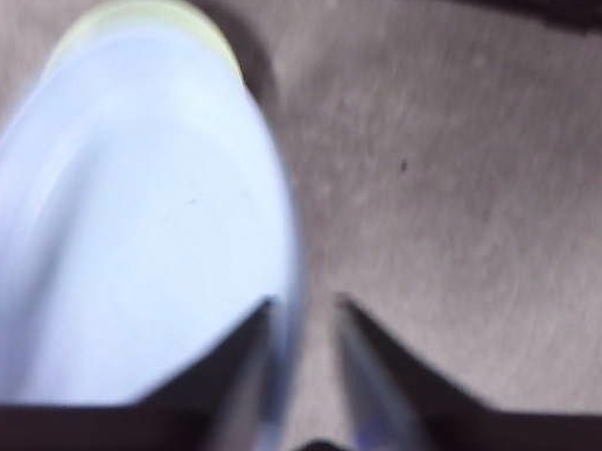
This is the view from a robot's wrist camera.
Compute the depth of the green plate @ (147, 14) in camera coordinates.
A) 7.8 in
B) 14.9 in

B

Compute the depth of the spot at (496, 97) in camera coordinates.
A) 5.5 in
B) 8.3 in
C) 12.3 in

C

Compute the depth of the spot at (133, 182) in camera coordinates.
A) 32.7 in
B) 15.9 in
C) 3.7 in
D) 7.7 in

D

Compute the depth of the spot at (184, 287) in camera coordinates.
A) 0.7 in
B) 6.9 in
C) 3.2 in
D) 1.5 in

B

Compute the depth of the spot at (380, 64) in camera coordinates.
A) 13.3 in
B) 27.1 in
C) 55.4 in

A

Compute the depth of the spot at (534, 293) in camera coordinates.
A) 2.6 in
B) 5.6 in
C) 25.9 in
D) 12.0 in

D

